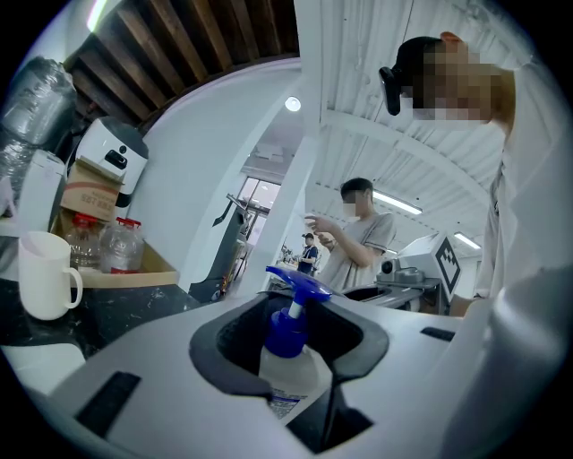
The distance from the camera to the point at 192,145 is 76 centimetres.
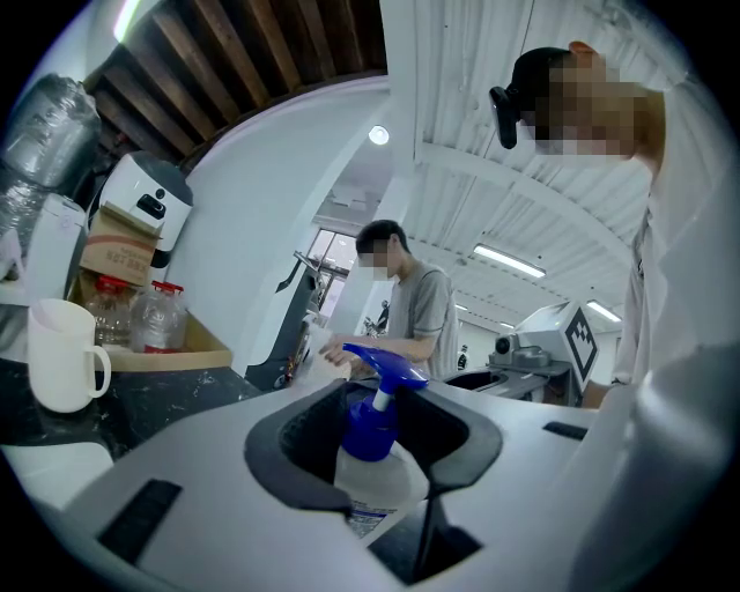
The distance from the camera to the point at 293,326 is 126 centimetres.
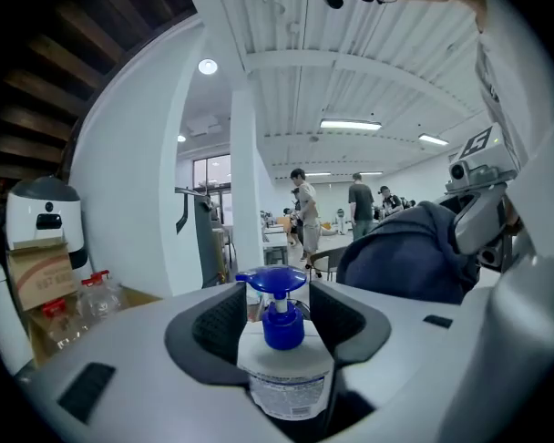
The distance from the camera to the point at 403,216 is 9 centimetres.
